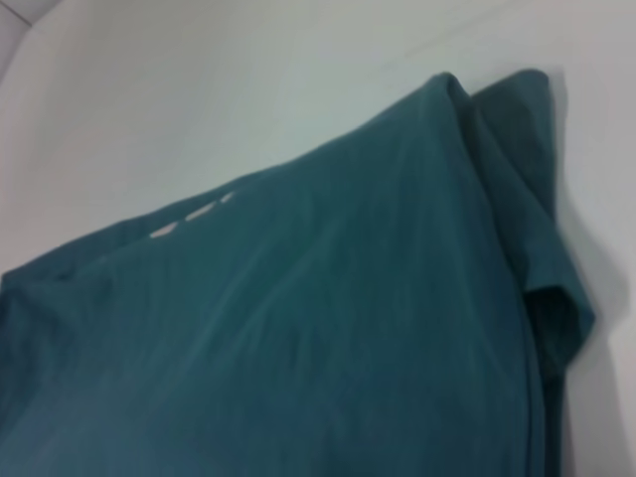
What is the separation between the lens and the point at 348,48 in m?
0.439

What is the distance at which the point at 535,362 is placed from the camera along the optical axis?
0.791ft

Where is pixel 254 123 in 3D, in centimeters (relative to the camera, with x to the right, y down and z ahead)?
(-5.4, -9.2, 47.0)

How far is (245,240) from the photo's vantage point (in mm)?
394

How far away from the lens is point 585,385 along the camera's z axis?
0.229 metres

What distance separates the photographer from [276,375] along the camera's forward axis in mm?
315

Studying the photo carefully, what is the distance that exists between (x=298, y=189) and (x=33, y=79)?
2.490ft

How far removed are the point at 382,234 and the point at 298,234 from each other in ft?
0.209

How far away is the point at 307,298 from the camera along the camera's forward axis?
1.068 feet

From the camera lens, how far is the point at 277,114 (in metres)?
0.456

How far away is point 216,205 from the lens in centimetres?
44.1

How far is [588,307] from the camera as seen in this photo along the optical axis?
23.8 cm

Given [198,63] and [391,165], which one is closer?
[391,165]

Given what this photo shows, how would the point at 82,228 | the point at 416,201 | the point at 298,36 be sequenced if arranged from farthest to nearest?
1. the point at 82,228
2. the point at 298,36
3. the point at 416,201

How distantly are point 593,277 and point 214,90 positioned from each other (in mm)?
392

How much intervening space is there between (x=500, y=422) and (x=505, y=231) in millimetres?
86

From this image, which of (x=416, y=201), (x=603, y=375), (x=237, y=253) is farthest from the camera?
(x=237, y=253)

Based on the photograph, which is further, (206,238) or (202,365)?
(206,238)

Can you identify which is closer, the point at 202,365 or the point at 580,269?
the point at 580,269

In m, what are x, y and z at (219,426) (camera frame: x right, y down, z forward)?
(-0.056, 0.100, 0.326)

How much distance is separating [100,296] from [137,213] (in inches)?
3.20

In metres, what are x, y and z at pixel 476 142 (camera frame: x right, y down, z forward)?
(0.079, -0.051, 0.310)

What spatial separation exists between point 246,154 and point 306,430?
0.234m
